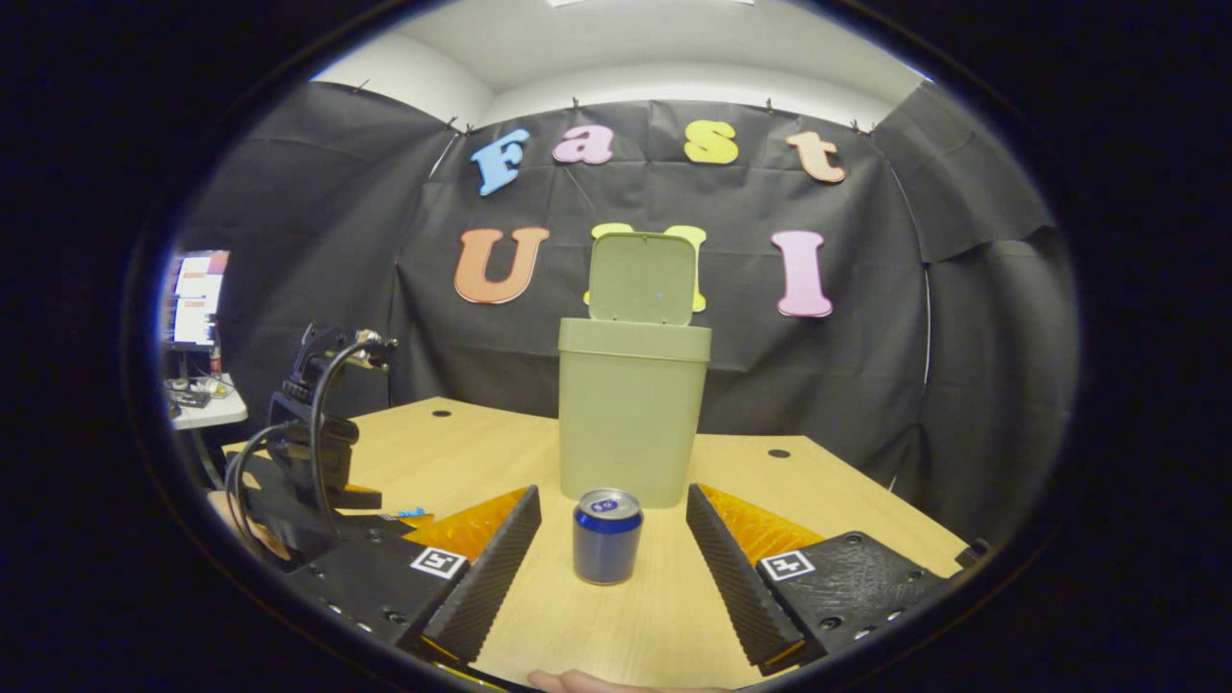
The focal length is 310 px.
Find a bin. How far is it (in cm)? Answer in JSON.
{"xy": [631, 423], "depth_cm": 38.3}
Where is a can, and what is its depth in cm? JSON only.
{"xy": [605, 535], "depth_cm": 21.2}
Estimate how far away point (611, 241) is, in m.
0.53
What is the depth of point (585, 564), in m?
0.22
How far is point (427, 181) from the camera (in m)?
0.89
